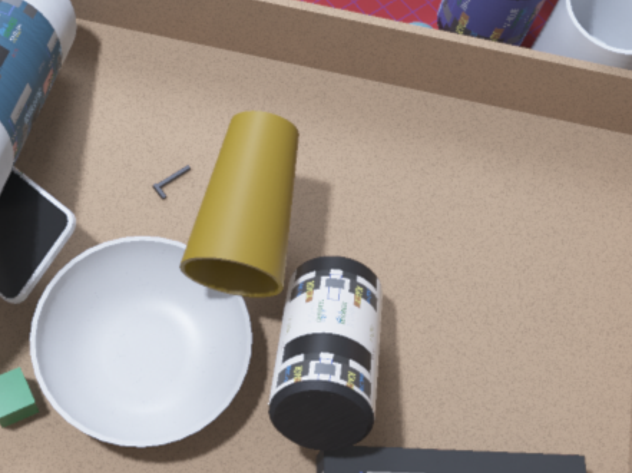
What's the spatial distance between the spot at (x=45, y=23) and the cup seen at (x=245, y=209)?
Close to 207 mm.

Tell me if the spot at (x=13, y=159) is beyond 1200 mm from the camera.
no

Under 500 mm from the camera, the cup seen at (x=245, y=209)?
no

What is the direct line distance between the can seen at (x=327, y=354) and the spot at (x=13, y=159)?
They're about 240 mm apart.

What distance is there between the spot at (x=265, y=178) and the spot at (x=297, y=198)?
It's about 117 mm.

